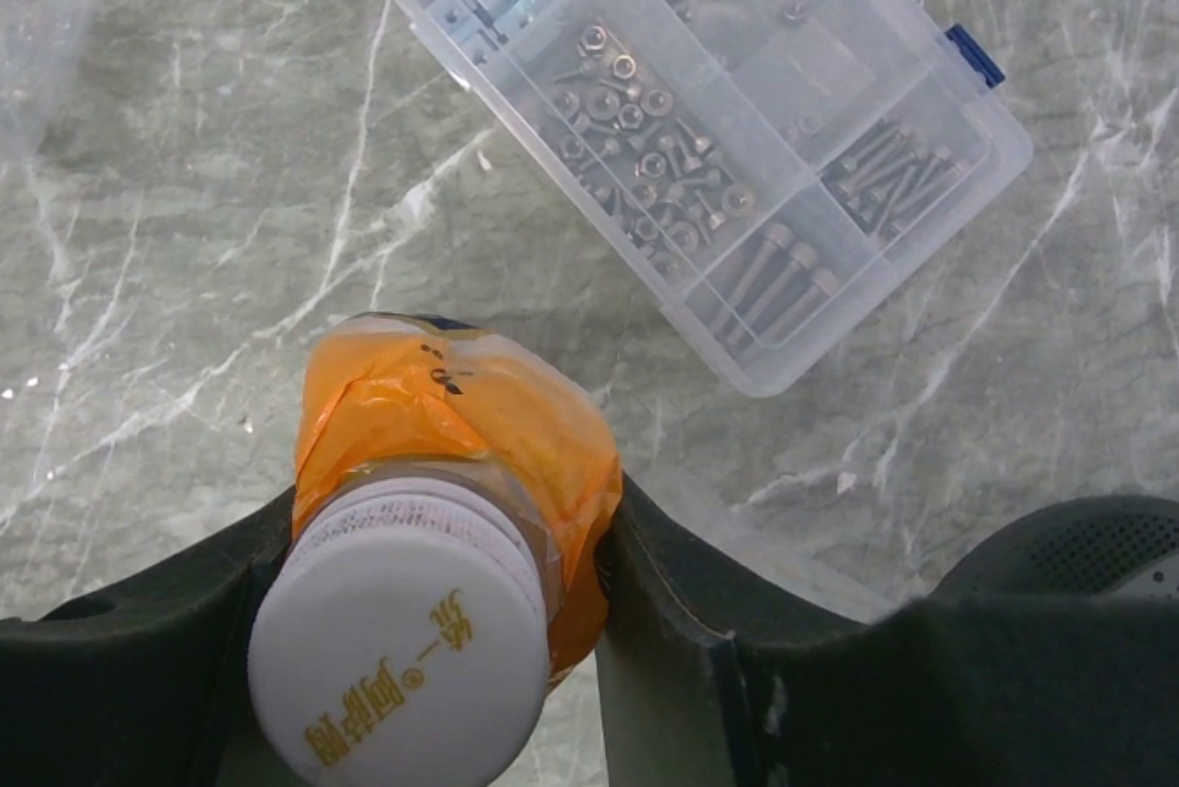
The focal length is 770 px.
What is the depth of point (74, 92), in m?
0.295
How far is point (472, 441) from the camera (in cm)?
10.8
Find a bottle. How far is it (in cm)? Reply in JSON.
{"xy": [435, 608], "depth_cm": 8.0}
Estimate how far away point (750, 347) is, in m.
0.269
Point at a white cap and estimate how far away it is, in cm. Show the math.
Pixel: (398, 634)
Edges: (250, 639), (546, 639)
Size in the image = 546 - 250 = 296 px
Real size: about 3.1 cm
Depth = focal length * real size / size in the image = 770 * 3.1 / 296 = 8.1 cm
